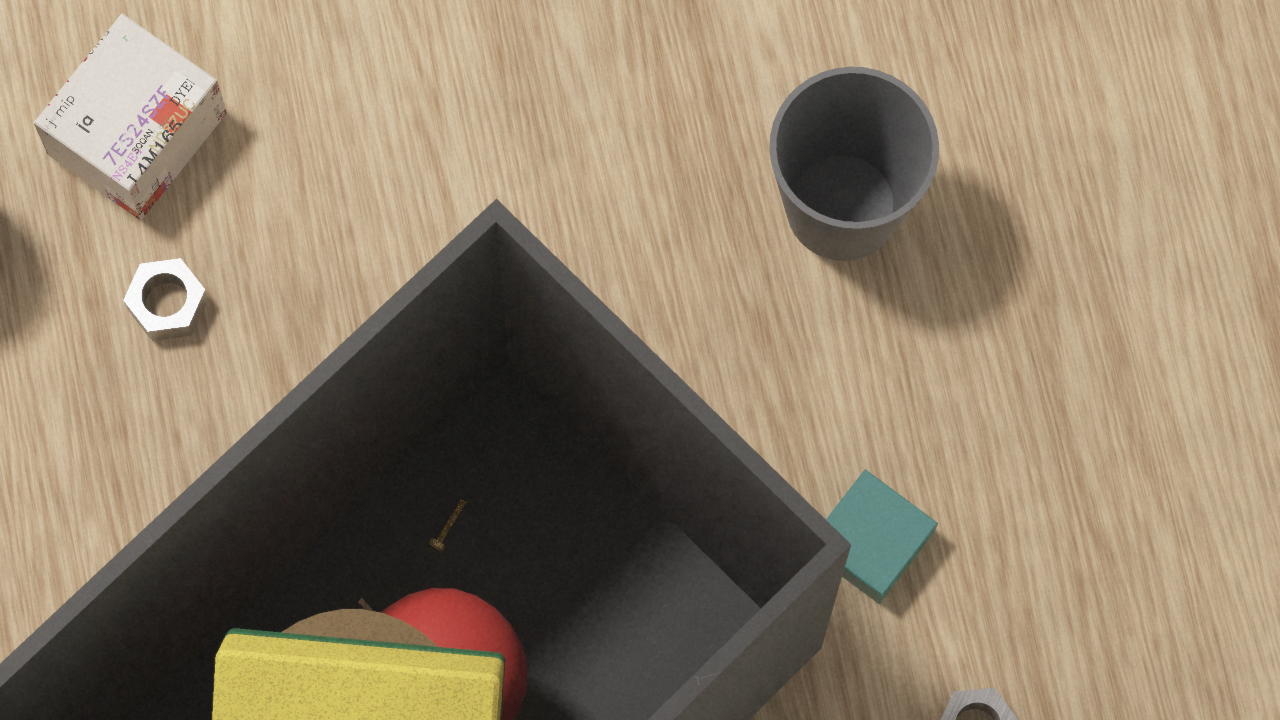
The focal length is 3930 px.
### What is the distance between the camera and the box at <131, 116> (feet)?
5.8 ft

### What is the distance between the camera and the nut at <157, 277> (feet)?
5.9 ft

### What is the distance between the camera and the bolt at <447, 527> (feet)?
5.8 ft

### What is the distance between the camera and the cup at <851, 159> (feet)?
5.9 ft

